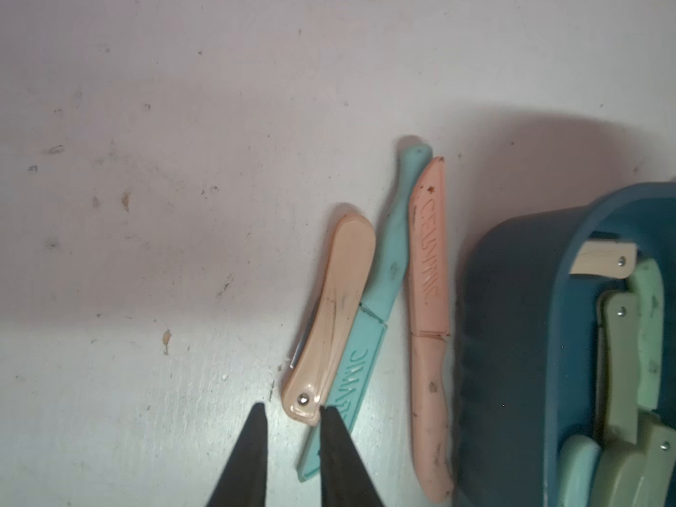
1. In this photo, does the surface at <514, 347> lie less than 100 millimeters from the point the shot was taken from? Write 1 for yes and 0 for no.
0
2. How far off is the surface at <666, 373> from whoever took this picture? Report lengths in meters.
Roughly 0.231 meters from the viewpoint.
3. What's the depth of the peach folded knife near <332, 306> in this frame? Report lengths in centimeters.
Estimated at 16.1 centimeters.
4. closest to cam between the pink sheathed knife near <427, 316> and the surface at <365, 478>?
That would be the surface at <365, 478>.
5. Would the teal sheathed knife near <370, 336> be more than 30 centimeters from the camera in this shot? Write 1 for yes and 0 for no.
0
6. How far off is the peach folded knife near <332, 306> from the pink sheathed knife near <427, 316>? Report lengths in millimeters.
Looks like 49 millimeters.
